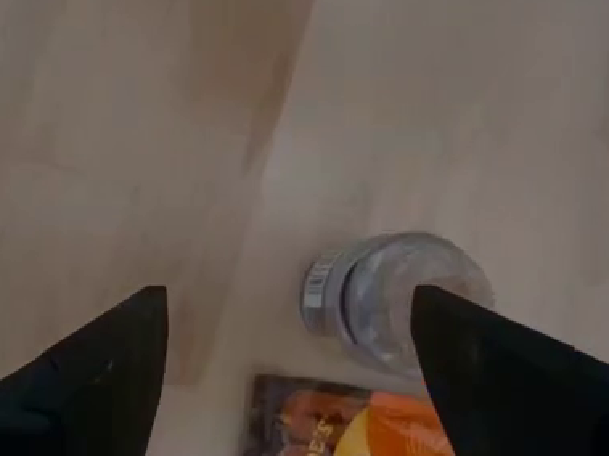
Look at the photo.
the depth at the jar seen at [380, 301]?
Approximately 0.129 m.
the depth at the spot at pixel [511, 244]?
Approximately 0.205 m.
the depth at the spot at pixel [518, 312]?
Approximately 0.202 m.
the depth at the spot at pixel [547, 352]?
Approximately 0.077 m.
the depth at the spot at pixel [237, 281]?
Approximately 0.175 m.
the depth at the spot at pixel [487, 299]?
Approximately 0.133 m.
